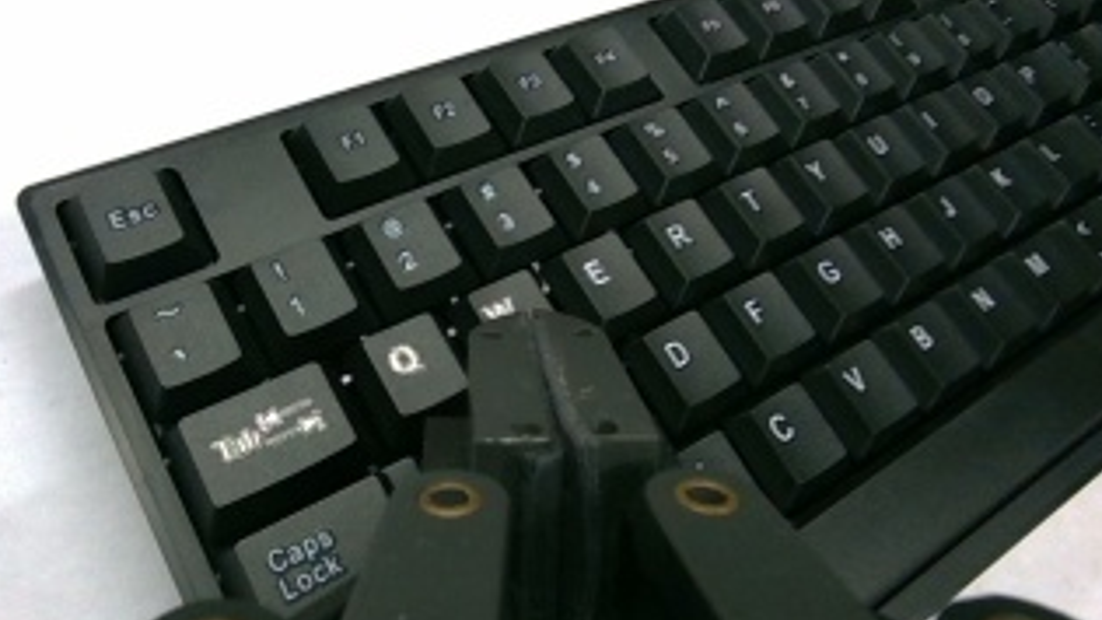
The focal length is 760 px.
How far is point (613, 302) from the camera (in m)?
0.124
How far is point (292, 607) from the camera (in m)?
0.096
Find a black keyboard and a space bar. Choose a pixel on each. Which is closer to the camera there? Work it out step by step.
Black keyboard: pixel (837, 169), depth: about 14.8 cm
Space bar: pixel (935, 492), depth: about 12.4 cm
Comparison: 12.4 < 14.8
Closer to the camera: space bar
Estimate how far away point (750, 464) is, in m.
0.123
